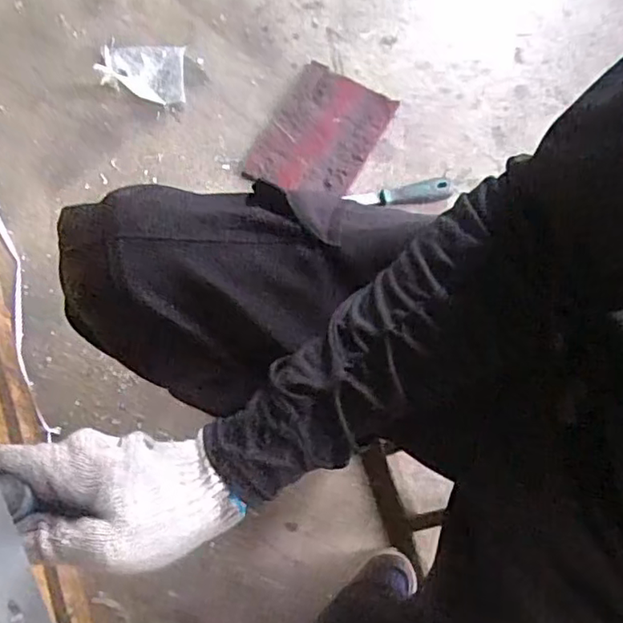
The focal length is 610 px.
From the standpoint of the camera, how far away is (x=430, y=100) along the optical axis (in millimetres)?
910

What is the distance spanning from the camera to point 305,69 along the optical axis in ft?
2.989

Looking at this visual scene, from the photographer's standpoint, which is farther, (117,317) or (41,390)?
(41,390)

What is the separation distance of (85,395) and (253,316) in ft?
1.575

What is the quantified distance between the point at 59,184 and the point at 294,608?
64.7 centimetres

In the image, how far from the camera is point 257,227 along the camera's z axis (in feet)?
1.281

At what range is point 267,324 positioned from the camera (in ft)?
1.264

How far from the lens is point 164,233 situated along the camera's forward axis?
37.8cm

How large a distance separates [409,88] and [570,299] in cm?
65.5

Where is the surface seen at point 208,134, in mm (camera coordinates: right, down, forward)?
(-150, -257, 879)

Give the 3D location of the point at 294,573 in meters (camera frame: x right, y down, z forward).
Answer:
(-0.021, 0.324, 0.742)

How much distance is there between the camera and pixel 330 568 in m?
0.749

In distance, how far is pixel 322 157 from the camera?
87.0 centimetres

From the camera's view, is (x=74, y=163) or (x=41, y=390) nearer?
(x=41, y=390)

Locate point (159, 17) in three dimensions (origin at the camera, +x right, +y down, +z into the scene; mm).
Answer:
(-230, -445, 912)

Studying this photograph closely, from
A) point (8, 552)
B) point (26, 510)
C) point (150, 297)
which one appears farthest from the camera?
point (150, 297)

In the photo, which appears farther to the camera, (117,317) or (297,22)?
(297,22)

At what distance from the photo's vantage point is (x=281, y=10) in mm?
936

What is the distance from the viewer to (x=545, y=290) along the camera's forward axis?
13.33 inches

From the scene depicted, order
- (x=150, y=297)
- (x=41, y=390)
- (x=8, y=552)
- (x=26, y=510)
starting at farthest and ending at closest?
1. (x=41, y=390)
2. (x=150, y=297)
3. (x=26, y=510)
4. (x=8, y=552)

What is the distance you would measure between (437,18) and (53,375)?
755 millimetres

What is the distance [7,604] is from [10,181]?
745 millimetres

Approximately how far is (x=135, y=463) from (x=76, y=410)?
0.506 m
